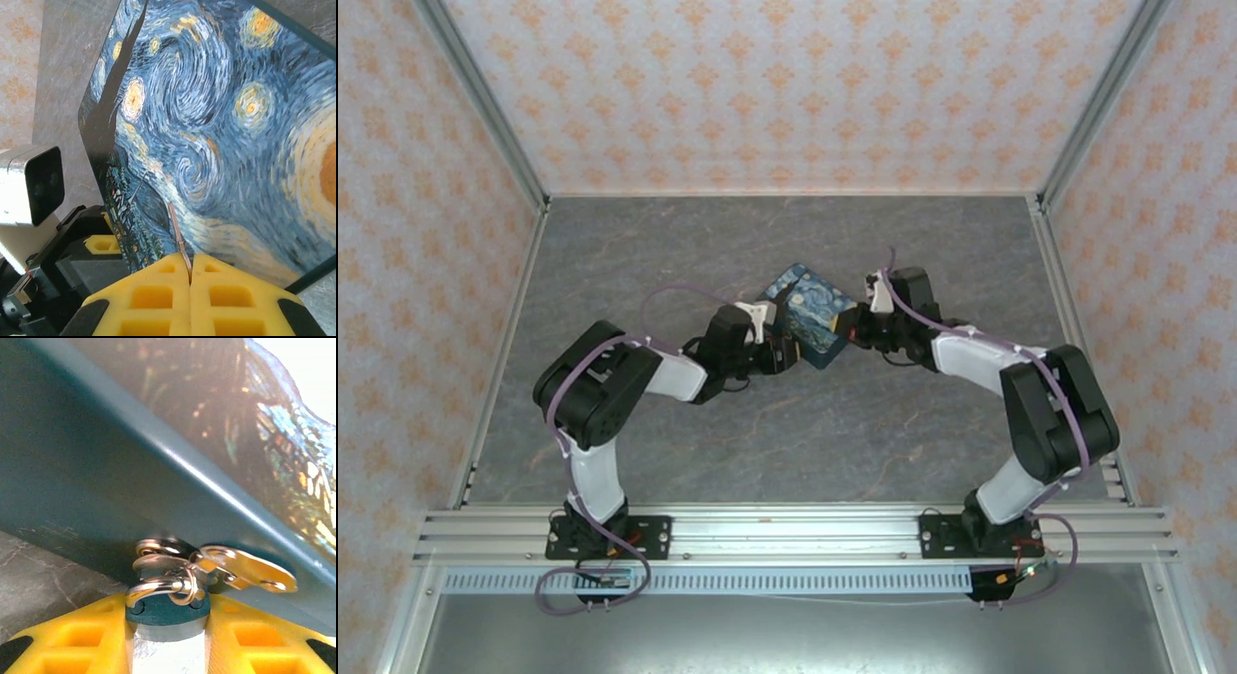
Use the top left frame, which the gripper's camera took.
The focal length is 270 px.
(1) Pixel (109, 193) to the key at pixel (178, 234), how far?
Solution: Roughly 2.5 inches.
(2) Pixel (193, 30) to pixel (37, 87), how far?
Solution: Roughly 24.0 inches.
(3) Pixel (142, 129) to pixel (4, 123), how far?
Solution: Roughly 25.1 inches.
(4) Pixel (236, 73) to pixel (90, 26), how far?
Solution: Roughly 15.1 inches.
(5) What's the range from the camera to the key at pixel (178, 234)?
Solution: I'd say 4.4 inches.
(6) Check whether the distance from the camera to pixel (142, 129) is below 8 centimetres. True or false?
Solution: false
